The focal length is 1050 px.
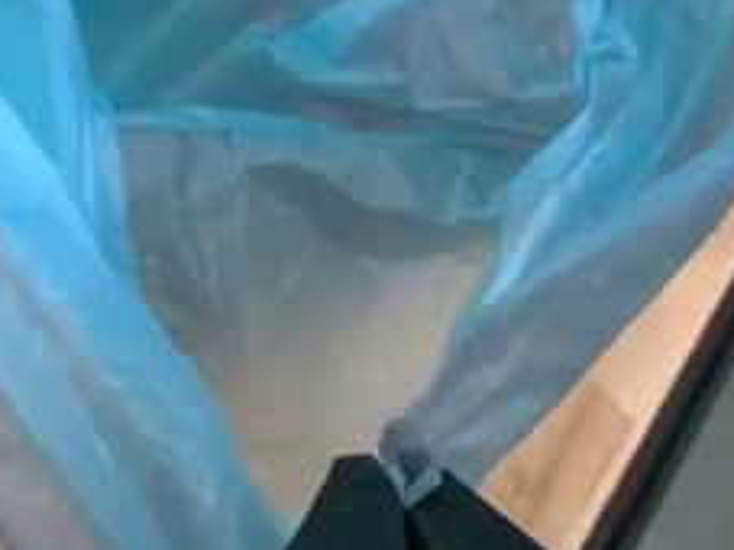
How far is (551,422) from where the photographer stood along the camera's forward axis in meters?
0.413

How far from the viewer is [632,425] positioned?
427mm

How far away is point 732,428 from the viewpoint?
1.341 m

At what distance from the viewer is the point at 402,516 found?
0.288ft

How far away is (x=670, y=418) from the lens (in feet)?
1.430

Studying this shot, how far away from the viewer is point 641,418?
0.430m

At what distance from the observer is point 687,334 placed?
0.453 m
